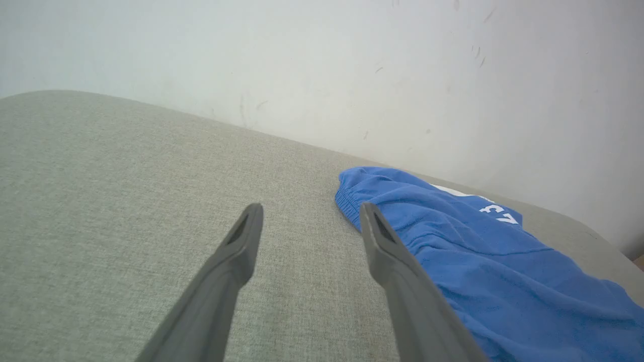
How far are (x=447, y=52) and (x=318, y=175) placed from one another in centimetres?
34.1

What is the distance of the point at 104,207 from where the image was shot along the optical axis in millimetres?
184

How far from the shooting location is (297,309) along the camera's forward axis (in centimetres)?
16.0

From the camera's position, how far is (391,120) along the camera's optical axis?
20.11 inches

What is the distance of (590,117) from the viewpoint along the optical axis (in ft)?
1.654

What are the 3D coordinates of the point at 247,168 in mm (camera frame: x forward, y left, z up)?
(279, 82, 5)

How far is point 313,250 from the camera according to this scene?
202 millimetres

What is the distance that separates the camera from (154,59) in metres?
0.440

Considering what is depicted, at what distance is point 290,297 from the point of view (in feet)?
0.540

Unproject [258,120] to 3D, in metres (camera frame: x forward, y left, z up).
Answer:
(0.509, 0.128, 0.106)

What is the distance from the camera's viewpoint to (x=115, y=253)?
0.519 ft

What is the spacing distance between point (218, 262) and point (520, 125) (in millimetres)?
650

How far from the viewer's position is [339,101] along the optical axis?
488 millimetres

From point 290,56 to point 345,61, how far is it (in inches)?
3.88

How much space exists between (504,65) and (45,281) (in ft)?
2.121

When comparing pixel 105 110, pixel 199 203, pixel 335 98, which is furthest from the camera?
pixel 335 98

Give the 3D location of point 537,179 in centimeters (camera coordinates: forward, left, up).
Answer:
(60.0, -53.7, -1.6)

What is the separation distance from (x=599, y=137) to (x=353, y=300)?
72.5 cm

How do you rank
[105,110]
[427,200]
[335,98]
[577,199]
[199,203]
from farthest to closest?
[577,199], [335,98], [105,110], [427,200], [199,203]

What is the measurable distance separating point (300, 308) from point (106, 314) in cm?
11.0

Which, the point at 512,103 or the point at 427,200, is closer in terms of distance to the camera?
the point at 427,200

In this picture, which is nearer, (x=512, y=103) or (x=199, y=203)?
(x=199, y=203)

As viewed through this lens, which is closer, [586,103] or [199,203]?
[199,203]
